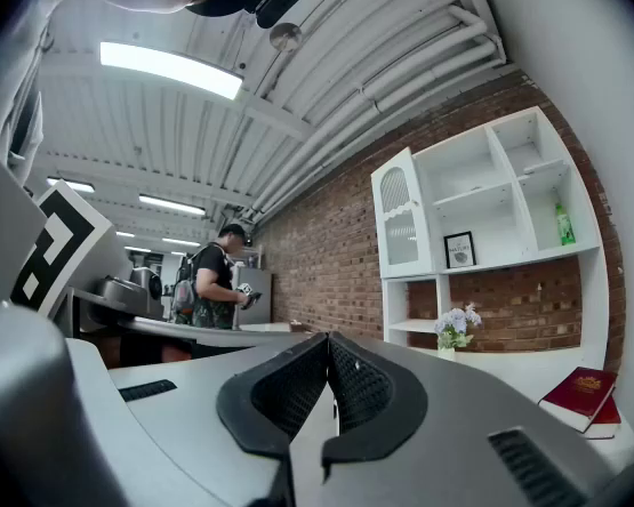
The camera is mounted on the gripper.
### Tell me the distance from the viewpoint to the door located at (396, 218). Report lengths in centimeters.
83.0 cm

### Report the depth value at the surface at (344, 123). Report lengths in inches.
54.0 in

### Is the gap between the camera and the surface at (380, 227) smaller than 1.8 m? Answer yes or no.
Yes

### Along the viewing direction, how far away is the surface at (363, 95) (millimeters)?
943 mm

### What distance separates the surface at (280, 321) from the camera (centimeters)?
233.1 cm

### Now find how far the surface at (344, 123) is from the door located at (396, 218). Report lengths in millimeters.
1177 mm

